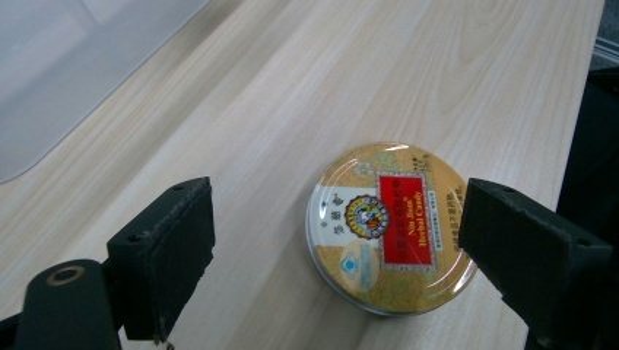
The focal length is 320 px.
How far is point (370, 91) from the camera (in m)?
0.182
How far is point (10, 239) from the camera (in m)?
0.141
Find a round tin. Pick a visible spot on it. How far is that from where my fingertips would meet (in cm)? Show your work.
Where the fingertips would meet: at (336, 196), depth ~ 11.4 cm
Round tin: at (390, 234), depth ~ 12.3 cm
Ahead = object depth - fingertip depth = 12.3 - 11.4 = 0.9 cm
Right of the fingertips ~ 2.2 cm
Down from the fingertips ~ 1.5 cm
Total distance = sqrt(ahead**2 + right**2 + down**2) = sqrt(0.9**2 + 2.2**2 + 1.5**2) = 2.8 cm
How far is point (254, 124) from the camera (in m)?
0.170
